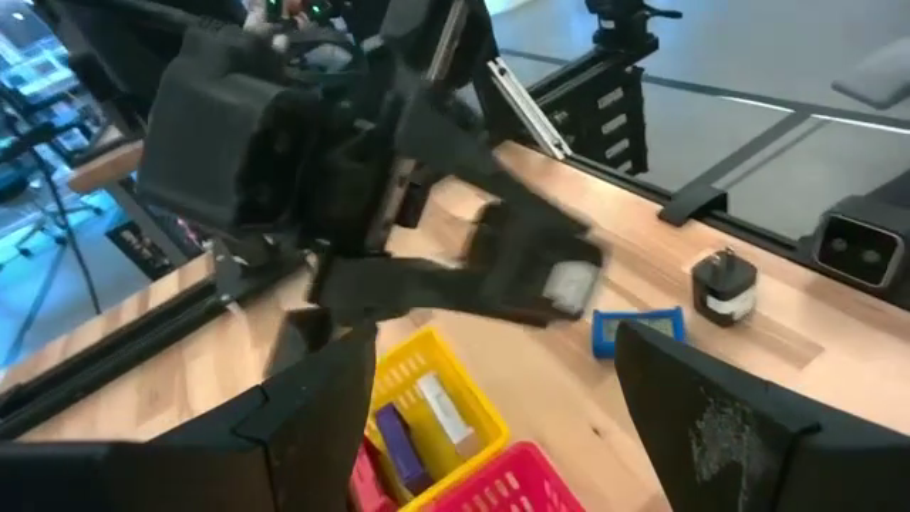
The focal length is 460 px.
[request] A crop window starts centred on the image; to move it farther from the black plug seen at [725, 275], should it slide left or right?
A) right
B) left
[reply] B
[request] If the photo were rotated 360 degrees, which side would the black plug end up on, left or right?
A) right
B) left
[reply] A
